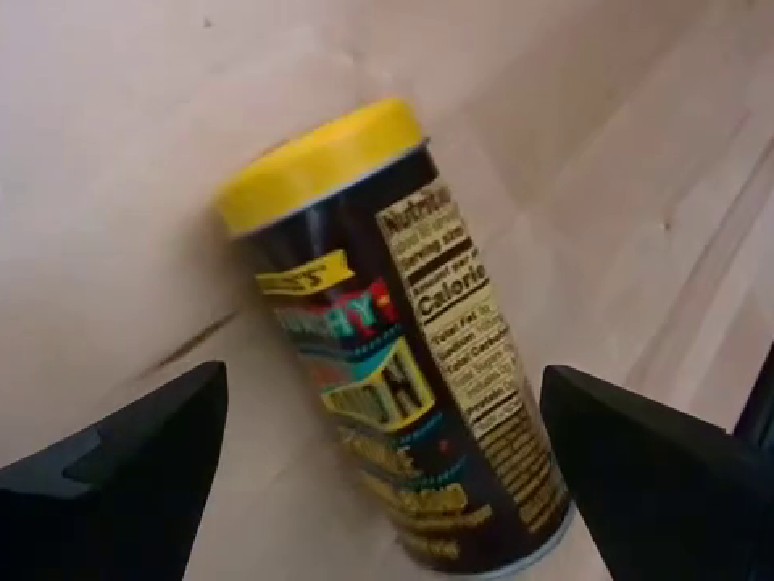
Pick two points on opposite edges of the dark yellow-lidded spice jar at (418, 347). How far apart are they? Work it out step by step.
Real size ≈ 4.6 cm
Opposite edges: (319, 395), (499, 309)
Size in the image = √((499 - 319)² + (395 - 309)²) = 199 px
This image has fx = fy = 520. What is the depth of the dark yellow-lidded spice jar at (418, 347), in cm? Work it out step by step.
Distance from the camera = focal length · real size / size in the image = 520 · 4.6 / 199 = 12.0 cm
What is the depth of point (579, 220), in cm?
21.6
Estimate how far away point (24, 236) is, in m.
0.11
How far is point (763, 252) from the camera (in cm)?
31.4
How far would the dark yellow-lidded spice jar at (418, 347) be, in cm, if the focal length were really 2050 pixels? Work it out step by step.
Distance from the camera = focal length · real size / size in the image = 2050 · 4.6 / 199 = 47.4 cm
